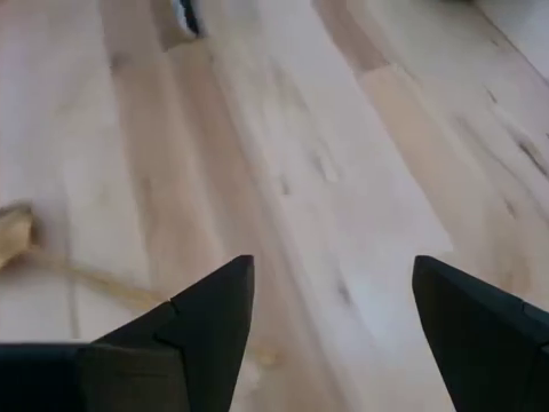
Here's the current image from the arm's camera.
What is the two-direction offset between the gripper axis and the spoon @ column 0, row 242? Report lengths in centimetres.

left: 19.0 cm, then down: 4.1 cm

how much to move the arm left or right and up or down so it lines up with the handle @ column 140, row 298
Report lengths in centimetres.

left: 10.5 cm, then down: 6.9 cm

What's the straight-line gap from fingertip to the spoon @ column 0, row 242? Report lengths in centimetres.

21.9 cm

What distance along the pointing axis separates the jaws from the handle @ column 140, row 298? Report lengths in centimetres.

8.4 cm

